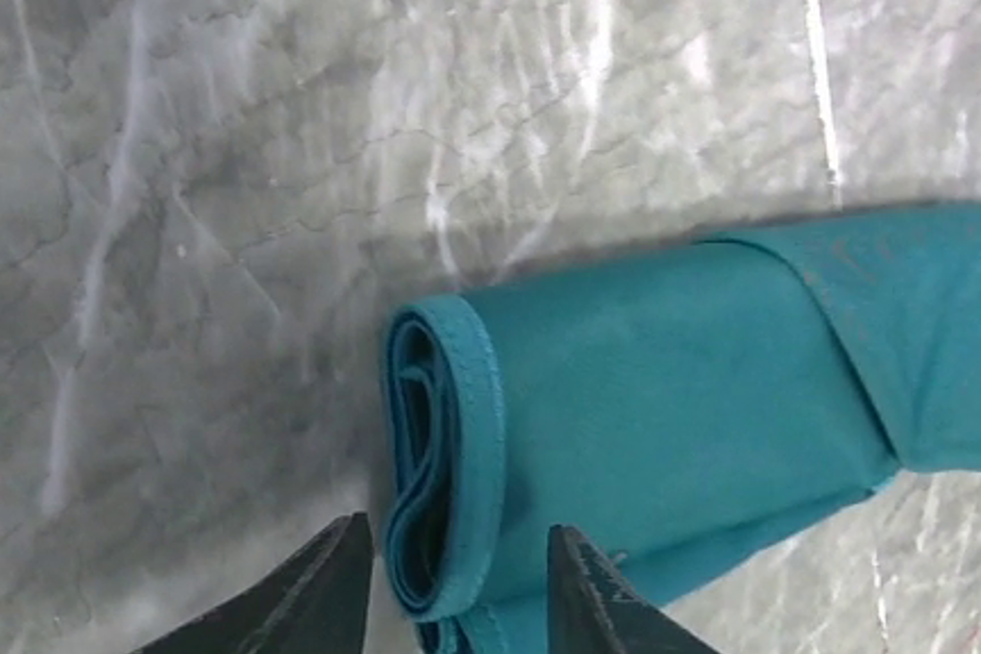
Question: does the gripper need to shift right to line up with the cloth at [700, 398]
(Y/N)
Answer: Y

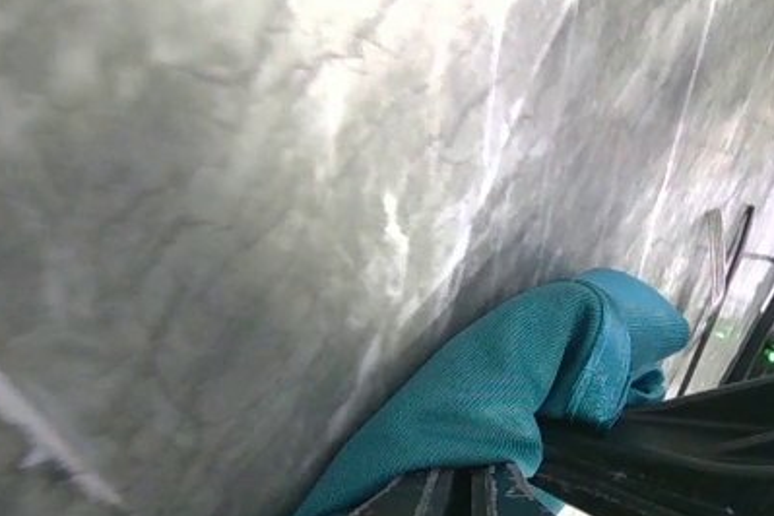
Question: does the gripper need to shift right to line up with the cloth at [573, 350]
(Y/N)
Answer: Y

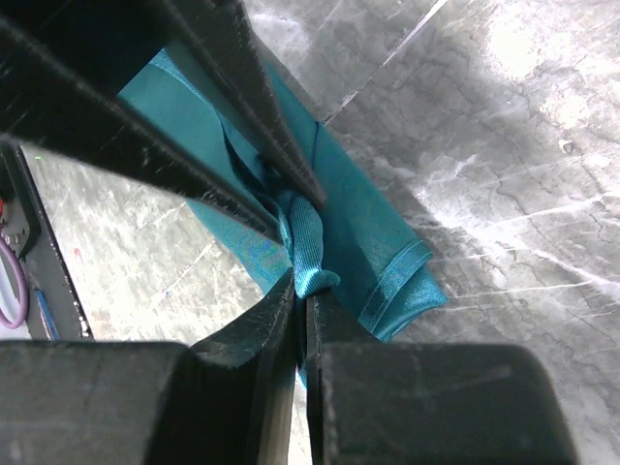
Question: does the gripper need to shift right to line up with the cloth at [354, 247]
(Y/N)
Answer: Y

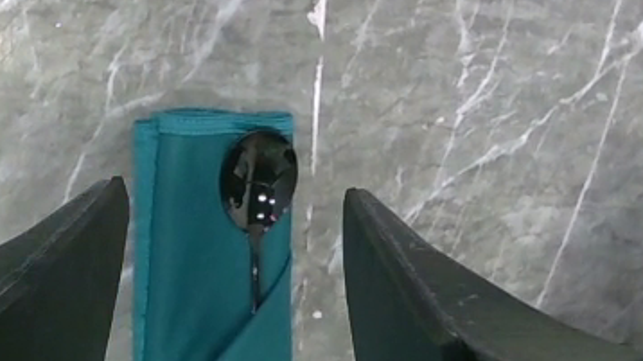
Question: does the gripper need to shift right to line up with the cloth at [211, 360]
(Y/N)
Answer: N

